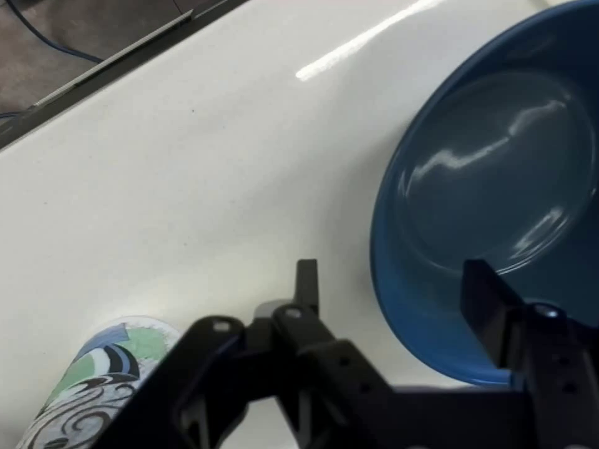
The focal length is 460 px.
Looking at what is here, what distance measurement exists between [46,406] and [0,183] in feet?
0.342

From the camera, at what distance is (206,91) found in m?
0.213

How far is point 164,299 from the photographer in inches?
10.12

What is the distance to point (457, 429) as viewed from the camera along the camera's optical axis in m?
0.084

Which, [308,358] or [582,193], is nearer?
[308,358]

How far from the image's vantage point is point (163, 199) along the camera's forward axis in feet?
0.762

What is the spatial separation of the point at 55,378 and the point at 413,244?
218 millimetres

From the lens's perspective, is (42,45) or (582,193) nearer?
(582,193)

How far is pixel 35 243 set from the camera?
233 mm

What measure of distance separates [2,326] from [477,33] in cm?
28.8

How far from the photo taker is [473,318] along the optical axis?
157 mm

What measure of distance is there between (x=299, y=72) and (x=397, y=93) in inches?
1.98

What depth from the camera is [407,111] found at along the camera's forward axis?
0.231 m

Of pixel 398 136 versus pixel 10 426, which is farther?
pixel 10 426

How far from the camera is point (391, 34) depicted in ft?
0.704

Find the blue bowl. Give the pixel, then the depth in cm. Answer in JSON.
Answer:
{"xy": [508, 162], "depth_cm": 22.3}

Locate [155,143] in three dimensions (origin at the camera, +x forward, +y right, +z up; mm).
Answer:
(220, -69, 39)

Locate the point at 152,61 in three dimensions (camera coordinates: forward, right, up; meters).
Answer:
(0.204, -0.065, 0.072)
